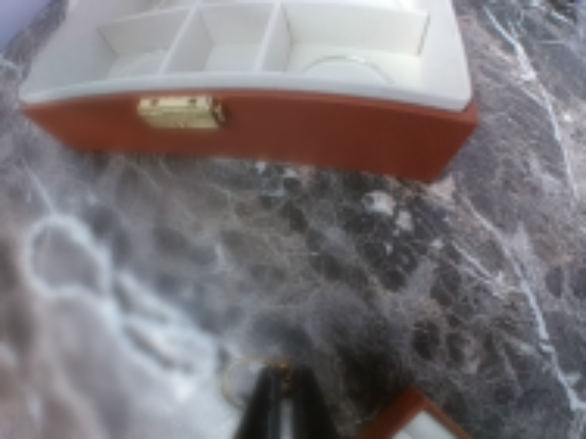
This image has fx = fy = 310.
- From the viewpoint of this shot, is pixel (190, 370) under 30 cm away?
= yes
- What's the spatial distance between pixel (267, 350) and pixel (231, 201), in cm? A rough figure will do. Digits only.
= 8
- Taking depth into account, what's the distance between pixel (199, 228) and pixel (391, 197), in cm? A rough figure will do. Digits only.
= 10
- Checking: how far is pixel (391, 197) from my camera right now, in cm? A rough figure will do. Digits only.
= 15
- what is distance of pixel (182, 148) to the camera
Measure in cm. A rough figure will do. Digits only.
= 16
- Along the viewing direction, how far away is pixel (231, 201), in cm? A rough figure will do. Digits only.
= 16
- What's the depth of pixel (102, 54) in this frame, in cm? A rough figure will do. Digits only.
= 18
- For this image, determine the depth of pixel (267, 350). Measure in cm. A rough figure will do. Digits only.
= 14
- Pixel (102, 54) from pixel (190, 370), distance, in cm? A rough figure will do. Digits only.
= 22
